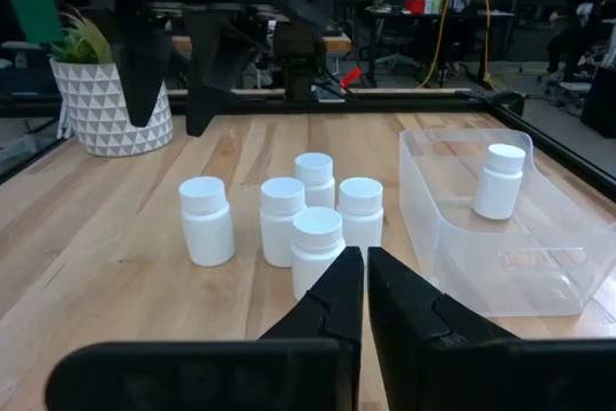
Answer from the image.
If a vertical line swept across the image from left to right, which would it hit last: the outer bottle @ x=204, y=204 or the cap @ x=359, y=189?
[a] the cap
[b] the outer bottle
a
If I put my fingers on the left side of the cap @ x=359, y=189, from the camera's view, are they between the cap @ x=359, y=189 and the outer bottle @ x=204, y=204?
[a] no
[b] yes
b
